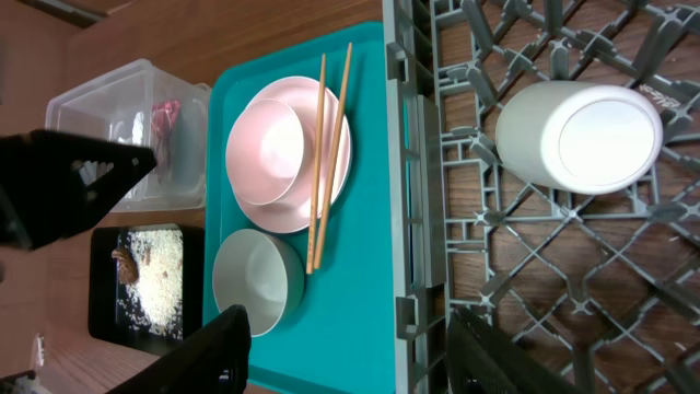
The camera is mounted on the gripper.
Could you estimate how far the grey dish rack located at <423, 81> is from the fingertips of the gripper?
Something like 27.2 cm.

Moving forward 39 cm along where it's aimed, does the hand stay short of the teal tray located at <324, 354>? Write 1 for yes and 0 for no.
0

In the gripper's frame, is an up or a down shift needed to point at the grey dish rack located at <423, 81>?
Move up.

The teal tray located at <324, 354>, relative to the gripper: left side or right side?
Left for the teal tray located at <324, 354>.

